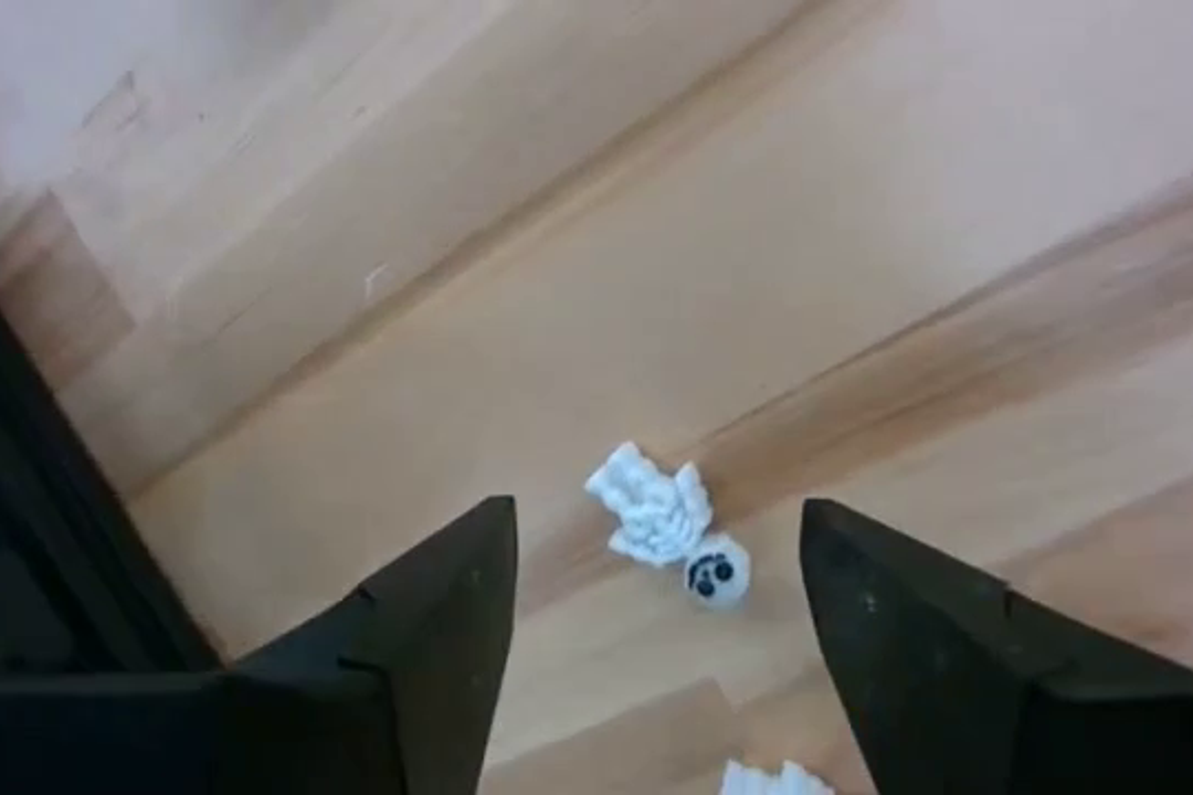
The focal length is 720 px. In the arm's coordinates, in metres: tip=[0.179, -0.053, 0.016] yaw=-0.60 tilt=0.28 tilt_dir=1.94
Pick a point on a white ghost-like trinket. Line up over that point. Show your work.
White ghost-like trinket: at (643, 497)
Where the gripper would land: (685, 473)
Offset right in the image ≈ -0.007 m
Offset up in the image ≈ -0.005 m
Image right, in the arm's axes = (cos(yaw), sin(yaw)) = (cos(-0.60), sin(-0.60)) = (0.825, -0.565)
Image up, in the arm's axes = (-sin(yaw), cos(yaw)) = (0.565, 0.825)
Move = offset right * image right + offset up * image up = -0.007 * (0.825, -0.565) + (-0.005) * (0.565, 0.825) = (-0.009, 0.000) m
Goal = tip + move = (0.179, -0.053) + (-0.009, 0.000) = (0.170, -0.053) m
Length of the move = sqrt((-0.009)^2 + 0.000^2) = 0.009 m
Lined up already (within 0.02 m)? 0.009 < 0.02, so yes
